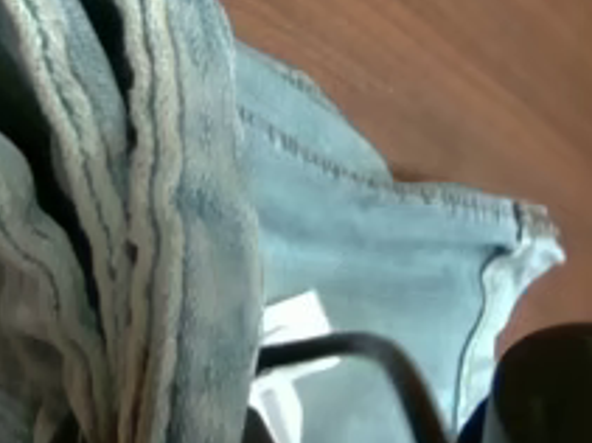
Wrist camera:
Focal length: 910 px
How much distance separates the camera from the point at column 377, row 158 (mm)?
Roughly 402 mm.
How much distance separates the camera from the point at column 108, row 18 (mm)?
Roughly 84 mm.
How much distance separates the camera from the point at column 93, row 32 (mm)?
Roughly 83 mm.
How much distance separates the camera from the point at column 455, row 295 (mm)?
Roughly 437 mm.
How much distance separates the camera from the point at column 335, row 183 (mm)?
Roughly 366 mm.
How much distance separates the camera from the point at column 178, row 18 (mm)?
Roughly 83 mm.
